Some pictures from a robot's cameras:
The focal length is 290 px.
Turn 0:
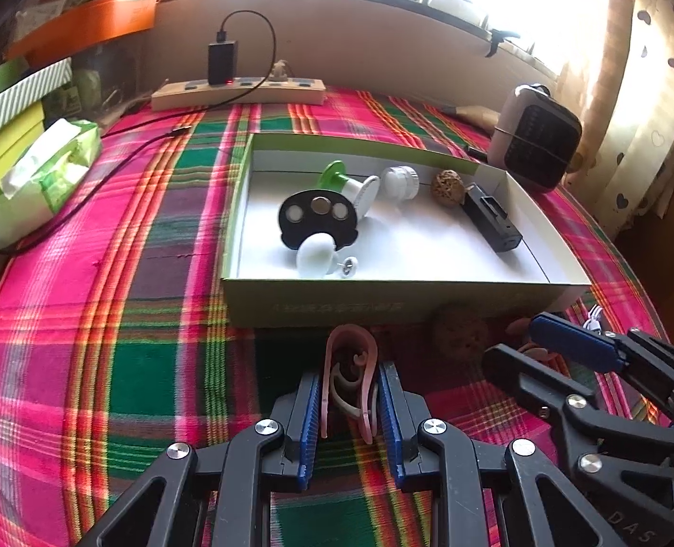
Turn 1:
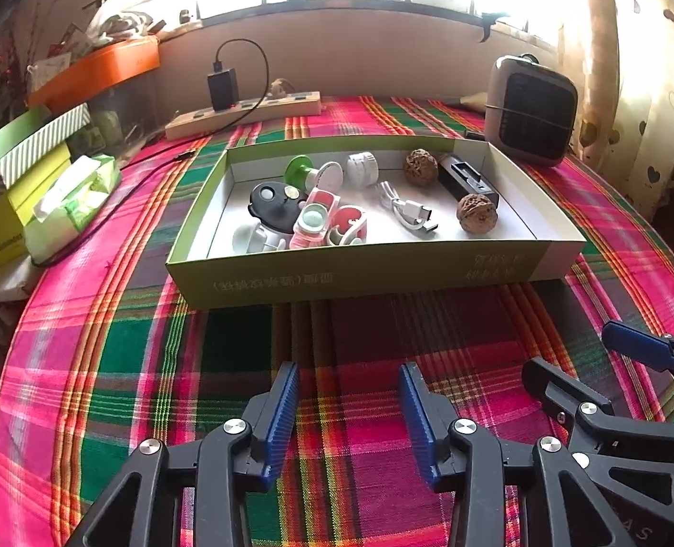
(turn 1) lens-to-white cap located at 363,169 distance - 21.4 centimeters
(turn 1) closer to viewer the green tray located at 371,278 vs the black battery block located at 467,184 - the green tray
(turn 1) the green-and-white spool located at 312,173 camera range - 19.7 centimeters
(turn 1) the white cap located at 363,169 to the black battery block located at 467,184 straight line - 8.2 centimeters
